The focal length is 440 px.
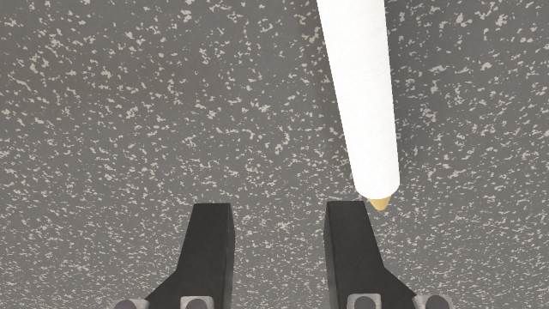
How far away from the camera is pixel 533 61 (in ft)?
0.48

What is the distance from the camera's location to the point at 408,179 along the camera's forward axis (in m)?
0.19

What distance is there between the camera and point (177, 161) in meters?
0.19

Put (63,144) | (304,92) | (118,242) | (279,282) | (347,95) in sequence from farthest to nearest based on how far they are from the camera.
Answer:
(279,282)
(118,242)
(63,144)
(304,92)
(347,95)

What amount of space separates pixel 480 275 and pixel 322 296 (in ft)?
0.31

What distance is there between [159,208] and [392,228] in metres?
0.12

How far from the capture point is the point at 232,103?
0.16m

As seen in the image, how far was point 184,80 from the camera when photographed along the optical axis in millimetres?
156

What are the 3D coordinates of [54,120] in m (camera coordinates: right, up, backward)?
(-0.087, 0.013, -0.172)

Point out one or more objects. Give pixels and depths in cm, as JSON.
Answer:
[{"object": "marker", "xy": [364, 93], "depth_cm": 13.6}]

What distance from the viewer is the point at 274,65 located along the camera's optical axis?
0.495ft

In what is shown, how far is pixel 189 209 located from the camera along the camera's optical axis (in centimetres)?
21.3

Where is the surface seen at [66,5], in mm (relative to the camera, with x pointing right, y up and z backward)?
(-65, 46, -136)

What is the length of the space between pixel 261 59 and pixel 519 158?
117mm

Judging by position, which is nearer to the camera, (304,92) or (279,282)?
(304,92)

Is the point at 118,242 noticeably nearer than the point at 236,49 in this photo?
No

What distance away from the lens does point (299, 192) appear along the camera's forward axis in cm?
20.2

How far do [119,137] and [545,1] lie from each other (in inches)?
6.19
